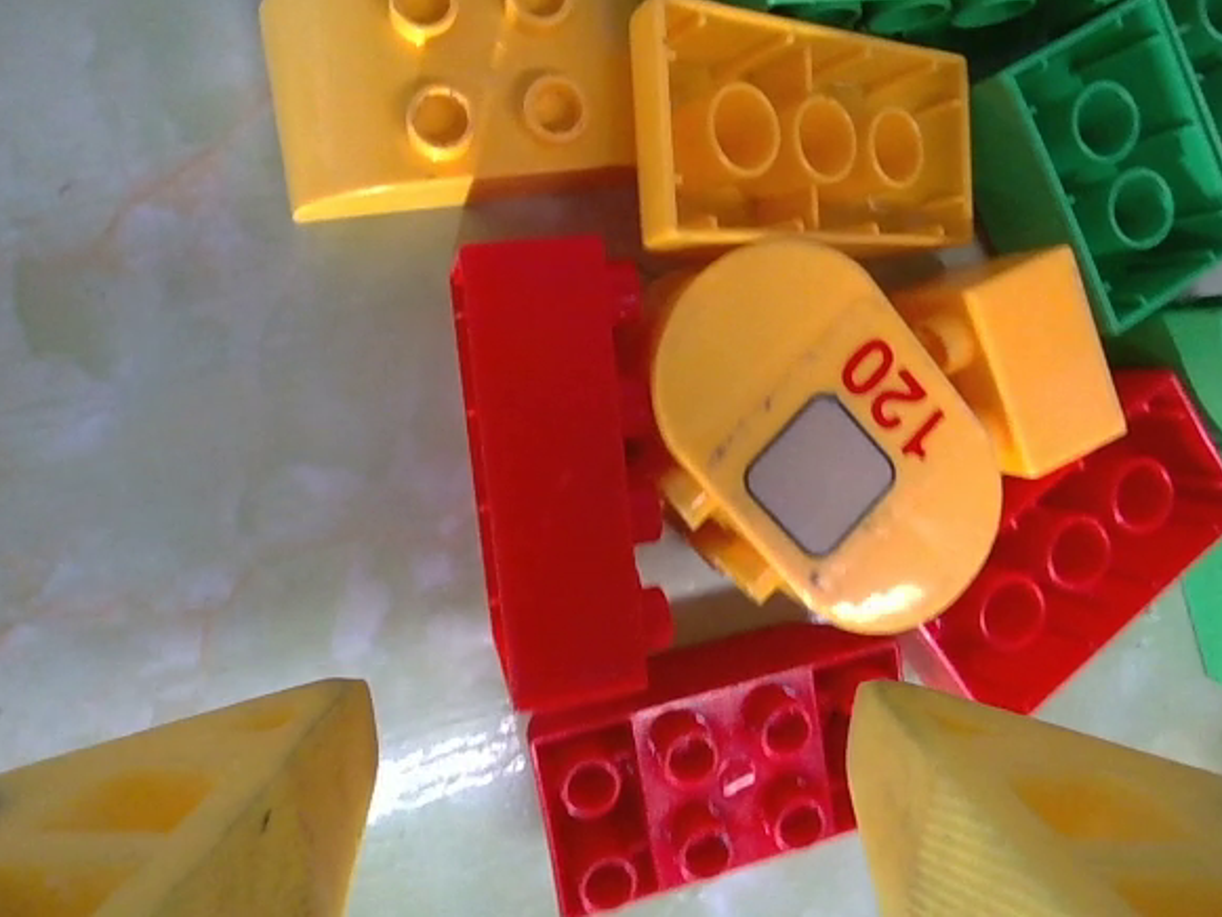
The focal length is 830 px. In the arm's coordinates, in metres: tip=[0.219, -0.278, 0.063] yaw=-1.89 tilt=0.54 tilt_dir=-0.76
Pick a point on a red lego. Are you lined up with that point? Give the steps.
Red lego: pixel (711, 787)
Going straight down, the gripper lands at: (579, 627)
Offset right in the image ≈ 0.024 m
Offset up in the image ≈ -0.031 m
Image right, in the arm's axes = (cos(yaw), sin(yaw)) = (cos(-1.89), sin(-1.89)) = (-0.314, -0.949)
Image up, in the arm's axes = (-sin(yaw), cos(yaw)) = (0.949, -0.314)
Move = offset right · image right + offset up · image up = 0.024 · (-0.314, -0.949) + (-0.031) · (0.949, -0.314) = (-0.037, -0.013) m
Target = tip + move = (0.219, -0.278) + (-0.037, -0.013) = (0.182, -0.291) m
Distance to move = √((-0.037)² + (-0.013)²) = 0.039 m
Lined up (within 0.02 m)? 0.039 ≥ 0.02, so no
